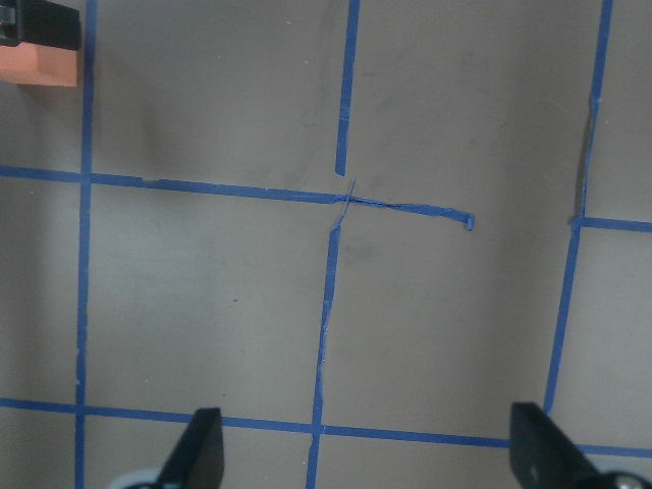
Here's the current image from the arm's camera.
Q1. Which way is the orange block at (28, 63) from the gripper, left or right?
A: left
B: right
A1. A

Q2. Along the approach vector, what's the offset from the TCP to the orange block at (28, 63)?
A: 9.8 cm
B: 6.2 cm
C: 24.0 cm
D: 15.3 cm
A2. C

